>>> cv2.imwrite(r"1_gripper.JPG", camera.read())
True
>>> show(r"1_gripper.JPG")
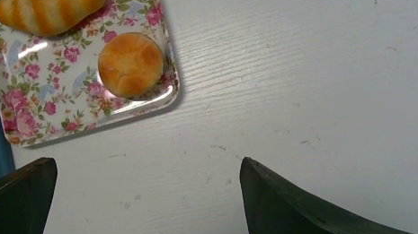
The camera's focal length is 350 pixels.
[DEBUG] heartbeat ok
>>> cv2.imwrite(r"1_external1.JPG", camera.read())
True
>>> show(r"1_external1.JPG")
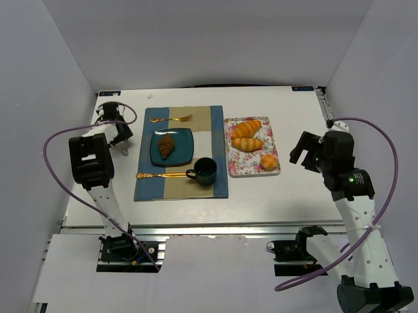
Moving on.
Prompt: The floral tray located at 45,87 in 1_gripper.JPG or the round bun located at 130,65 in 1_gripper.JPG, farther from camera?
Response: My answer is the floral tray.

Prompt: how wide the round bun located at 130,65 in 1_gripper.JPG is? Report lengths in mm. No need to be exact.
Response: Close to 68 millimetres.

